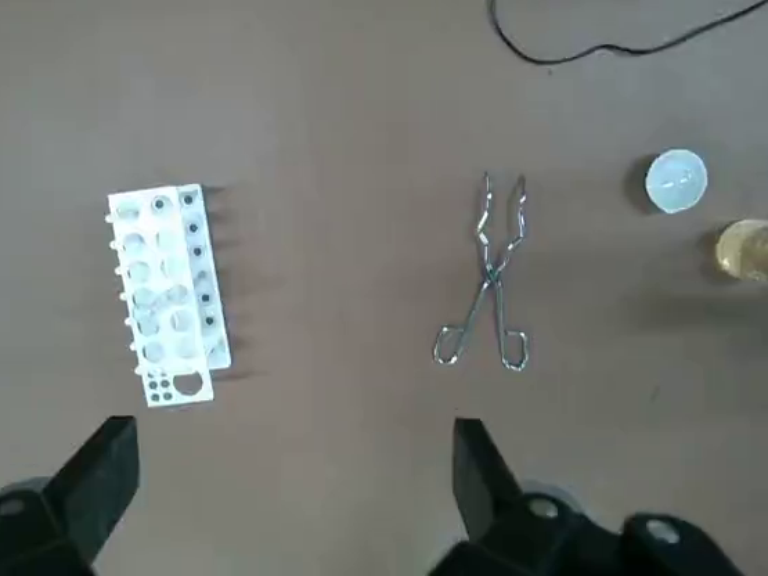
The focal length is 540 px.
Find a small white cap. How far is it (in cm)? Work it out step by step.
Pixel: (677, 180)
Edges: (654, 203), (700, 157)
Span in pixels = √((700 − 654)² + (203 − 157)²) = 65 px
Physical span ≈ 6.8 cm
Depth = focal length × physical span ÷ span in pixels = 540 × 6.8 ÷ 65 = 56.5 cm
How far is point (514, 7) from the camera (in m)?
0.577
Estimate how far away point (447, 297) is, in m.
0.629
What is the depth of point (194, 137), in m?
0.609
